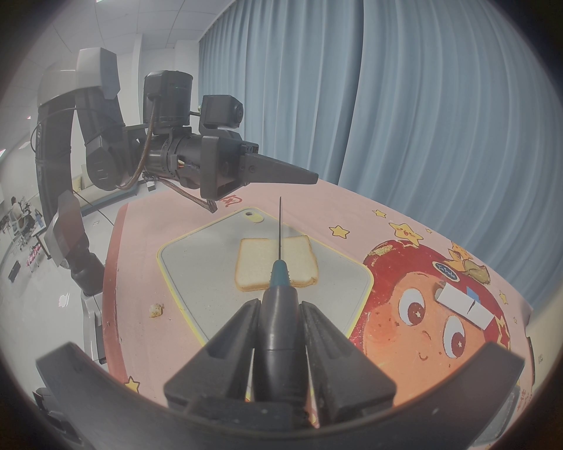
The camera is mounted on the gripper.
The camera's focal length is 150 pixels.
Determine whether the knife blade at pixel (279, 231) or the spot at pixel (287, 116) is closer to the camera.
The knife blade at pixel (279, 231).
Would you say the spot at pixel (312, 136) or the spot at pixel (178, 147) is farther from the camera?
The spot at pixel (312, 136).
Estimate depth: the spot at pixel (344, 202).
36.2 centimeters.
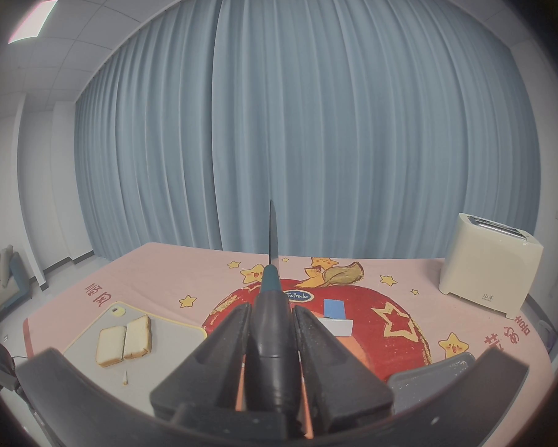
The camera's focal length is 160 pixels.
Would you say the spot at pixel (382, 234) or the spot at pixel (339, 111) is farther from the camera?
The spot at pixel (382, 234).
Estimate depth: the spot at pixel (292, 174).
84.2 centimeters.
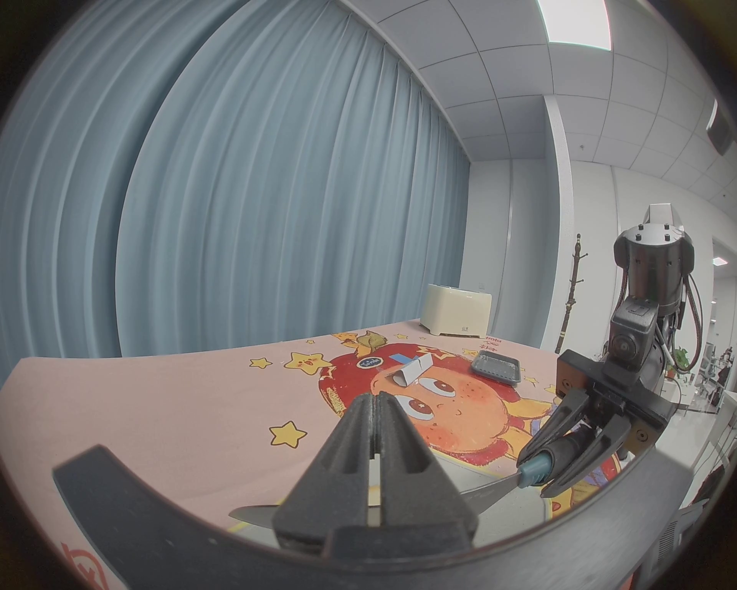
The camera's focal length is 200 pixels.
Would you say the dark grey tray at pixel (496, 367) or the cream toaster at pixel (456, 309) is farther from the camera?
The cream toaster.
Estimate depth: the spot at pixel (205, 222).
61.9 centimeters.
